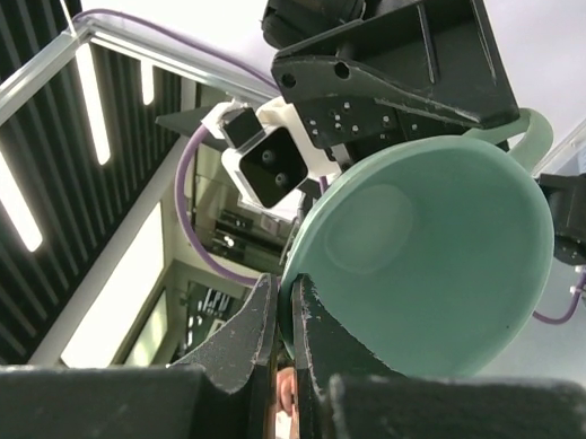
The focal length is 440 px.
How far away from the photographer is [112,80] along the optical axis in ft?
10.408

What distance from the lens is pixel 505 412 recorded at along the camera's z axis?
0.104 ft

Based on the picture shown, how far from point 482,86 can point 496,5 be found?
57.3cm

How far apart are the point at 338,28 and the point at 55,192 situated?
332.0cm

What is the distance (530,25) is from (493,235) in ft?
1.978

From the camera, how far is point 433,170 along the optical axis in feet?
0.535

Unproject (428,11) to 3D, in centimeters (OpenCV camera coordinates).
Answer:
(6.0, -9.2, 19.3)

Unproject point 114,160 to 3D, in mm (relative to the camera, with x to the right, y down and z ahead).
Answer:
(-1447, -476, 3598)

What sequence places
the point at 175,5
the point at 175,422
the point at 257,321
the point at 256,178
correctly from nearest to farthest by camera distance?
the point at 175,422, the point at 257,321, the point at 256,178, the point at 175,5

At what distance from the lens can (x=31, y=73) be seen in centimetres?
74.3

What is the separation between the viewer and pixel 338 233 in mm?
189

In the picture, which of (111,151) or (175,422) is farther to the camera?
(111,151)

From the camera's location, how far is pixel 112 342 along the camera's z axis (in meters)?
4.186

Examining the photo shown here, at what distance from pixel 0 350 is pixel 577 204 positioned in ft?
12.434

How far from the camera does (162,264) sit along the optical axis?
4.648 meters

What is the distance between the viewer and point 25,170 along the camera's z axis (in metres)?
2.711

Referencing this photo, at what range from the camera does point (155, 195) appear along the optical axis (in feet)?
13.802

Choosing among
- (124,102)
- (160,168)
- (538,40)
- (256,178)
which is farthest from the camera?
(160,168)

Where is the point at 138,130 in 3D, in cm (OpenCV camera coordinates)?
(-131.0, -75.6, 375.8)

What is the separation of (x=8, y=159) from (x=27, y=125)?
0.224m

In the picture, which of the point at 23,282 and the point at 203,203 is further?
the point at 203,203

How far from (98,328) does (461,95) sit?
4362 millimetres

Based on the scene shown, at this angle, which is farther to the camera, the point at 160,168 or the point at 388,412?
the point at 160,168
